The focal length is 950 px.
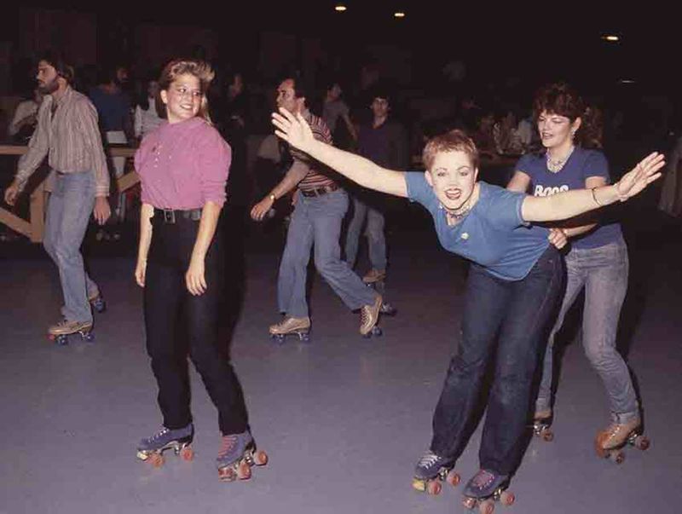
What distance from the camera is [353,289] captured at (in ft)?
21.1

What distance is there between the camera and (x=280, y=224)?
11.6 metres

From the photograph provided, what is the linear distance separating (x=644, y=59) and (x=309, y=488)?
24.1 m

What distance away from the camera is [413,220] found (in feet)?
42.2

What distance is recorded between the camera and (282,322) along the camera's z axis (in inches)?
254

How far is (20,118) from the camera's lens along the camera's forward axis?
1074 centimetres

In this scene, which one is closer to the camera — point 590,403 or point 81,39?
point 590,403

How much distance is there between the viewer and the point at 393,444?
457cm

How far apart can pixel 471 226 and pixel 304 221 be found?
2713 mm

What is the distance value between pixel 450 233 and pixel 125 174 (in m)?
7.76

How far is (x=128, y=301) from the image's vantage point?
294 inches

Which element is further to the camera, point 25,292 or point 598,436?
point 25,292

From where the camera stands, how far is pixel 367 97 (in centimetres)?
831

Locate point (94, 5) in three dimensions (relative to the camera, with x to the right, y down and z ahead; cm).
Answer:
(-463, -472, 1775)

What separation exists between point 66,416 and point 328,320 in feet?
8.86

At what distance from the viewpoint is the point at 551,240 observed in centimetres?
373

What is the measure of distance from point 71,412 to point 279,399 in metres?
1.11

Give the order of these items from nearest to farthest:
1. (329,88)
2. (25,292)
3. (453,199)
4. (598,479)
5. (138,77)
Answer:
(453,199), (598,479), (25,292), (329,88), (138,77)

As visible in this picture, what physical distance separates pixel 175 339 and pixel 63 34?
48.9 feet

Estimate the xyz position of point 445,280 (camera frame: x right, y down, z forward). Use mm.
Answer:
(984, 225, 8914)

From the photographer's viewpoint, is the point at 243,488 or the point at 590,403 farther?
the point at 590,403

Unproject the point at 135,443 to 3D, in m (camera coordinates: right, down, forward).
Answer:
(-0.97, 0.88, 4.45)

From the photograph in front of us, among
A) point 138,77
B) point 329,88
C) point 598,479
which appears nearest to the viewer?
point 598,479
